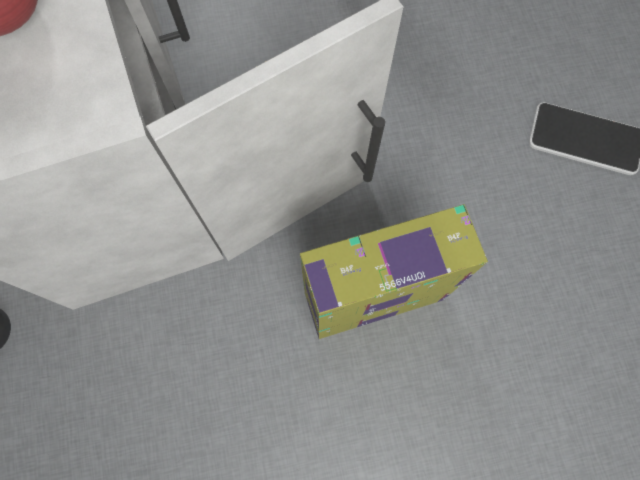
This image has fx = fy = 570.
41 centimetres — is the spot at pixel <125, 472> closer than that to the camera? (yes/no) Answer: no
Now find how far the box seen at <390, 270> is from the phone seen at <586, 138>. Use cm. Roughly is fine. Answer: 42 centimetres
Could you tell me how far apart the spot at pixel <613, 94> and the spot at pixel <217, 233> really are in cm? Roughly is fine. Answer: 58 centimetres
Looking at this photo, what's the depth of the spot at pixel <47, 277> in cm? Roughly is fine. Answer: 58 centimetres
